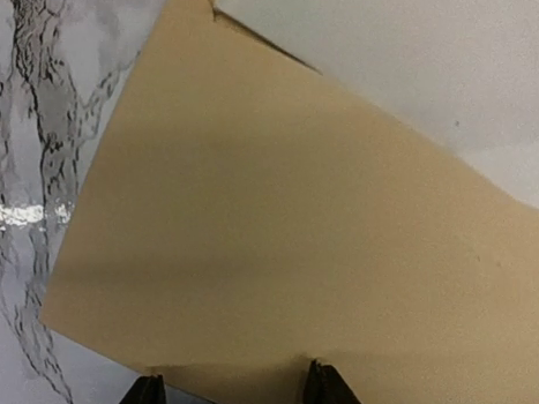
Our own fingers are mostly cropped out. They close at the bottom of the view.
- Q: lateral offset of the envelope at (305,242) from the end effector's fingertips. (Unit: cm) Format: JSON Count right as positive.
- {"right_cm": 1.8}
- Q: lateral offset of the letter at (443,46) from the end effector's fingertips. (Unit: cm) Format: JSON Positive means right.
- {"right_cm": 6.1}
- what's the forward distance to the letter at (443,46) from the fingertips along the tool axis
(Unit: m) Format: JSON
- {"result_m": 0.044}
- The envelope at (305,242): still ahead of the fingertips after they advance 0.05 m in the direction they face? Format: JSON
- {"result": false}
